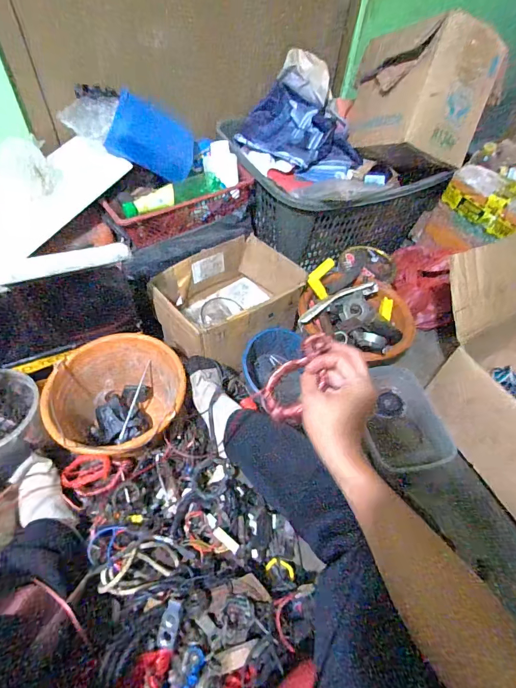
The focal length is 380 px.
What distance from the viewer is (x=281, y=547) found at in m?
0.701

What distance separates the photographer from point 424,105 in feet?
2.764

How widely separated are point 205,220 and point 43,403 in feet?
1.700

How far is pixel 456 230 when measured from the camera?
100.7 cm

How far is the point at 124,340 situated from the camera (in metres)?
0.795

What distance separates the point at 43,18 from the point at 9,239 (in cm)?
42.9

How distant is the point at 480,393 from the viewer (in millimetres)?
736

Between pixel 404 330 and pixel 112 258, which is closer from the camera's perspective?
pixel 112 258

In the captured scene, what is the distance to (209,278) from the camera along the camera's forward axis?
0.948m

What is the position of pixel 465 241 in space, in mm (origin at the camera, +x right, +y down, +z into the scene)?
(544, -268, 996)

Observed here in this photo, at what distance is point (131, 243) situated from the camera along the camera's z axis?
85.2 cm

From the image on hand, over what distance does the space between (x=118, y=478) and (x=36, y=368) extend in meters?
0.279

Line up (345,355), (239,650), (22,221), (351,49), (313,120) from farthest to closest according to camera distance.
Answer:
(351,49) → (313,120) → (22,221) → (239,650) → (345,355)

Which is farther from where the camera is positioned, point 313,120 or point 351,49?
point 351,49

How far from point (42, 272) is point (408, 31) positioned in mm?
920

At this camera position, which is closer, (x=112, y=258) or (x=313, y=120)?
(x=112, y=258)

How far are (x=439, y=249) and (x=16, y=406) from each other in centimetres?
111.1

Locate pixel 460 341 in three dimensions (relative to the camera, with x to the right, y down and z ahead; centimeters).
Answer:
(41.1, -0.5, 76.9)

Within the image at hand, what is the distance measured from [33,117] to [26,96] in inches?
1.55

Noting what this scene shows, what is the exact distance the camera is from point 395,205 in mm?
1008

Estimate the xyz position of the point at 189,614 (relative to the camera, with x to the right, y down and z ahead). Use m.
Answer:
(-0.106, 0.422, 0.590)

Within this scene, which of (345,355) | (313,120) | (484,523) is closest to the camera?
(345,355)

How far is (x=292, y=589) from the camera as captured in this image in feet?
1.999
